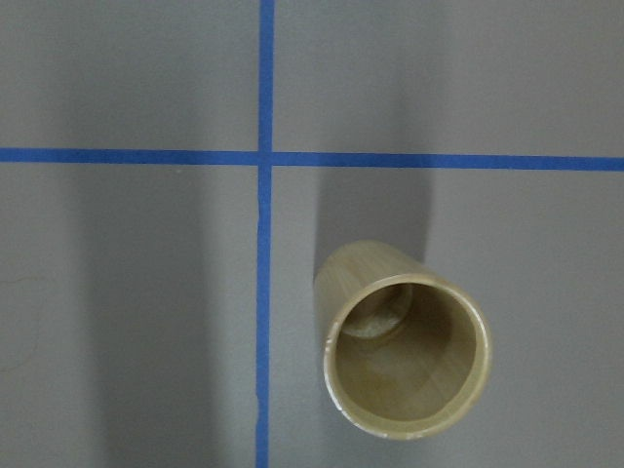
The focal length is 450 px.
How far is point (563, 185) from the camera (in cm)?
34.0
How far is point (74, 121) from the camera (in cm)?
32.0
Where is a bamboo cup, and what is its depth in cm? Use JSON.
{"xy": [405, 356], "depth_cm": 29.4}
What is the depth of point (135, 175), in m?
0.327
